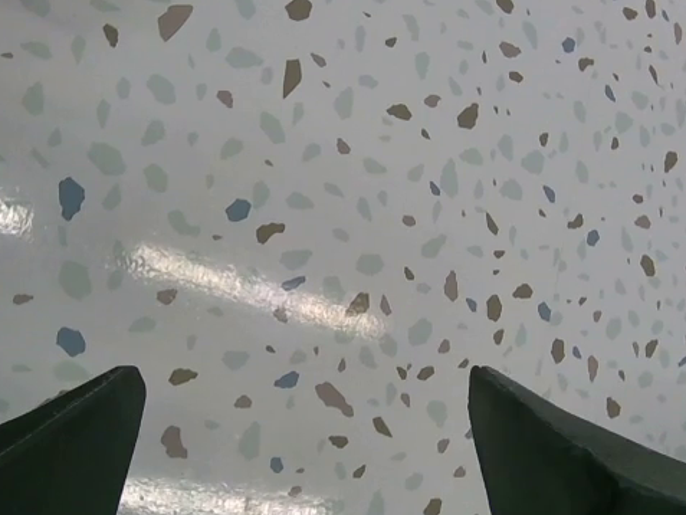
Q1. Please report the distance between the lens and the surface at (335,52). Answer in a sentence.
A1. The camera depth at the surface at (335,52) is 14.3 inches.

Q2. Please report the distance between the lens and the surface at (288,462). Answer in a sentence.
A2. The camera depth at the surface at (288,462) is 12.7 inches.

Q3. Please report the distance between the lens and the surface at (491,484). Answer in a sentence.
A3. The camera depth at the surface at (491,484) is 5.0 inches.

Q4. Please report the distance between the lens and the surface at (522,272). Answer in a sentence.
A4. The camera depth at the surface at (522,272) is 16.5 inches.

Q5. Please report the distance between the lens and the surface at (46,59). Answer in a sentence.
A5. The camera depth at the surface at (46,59) is 11.3 inches.

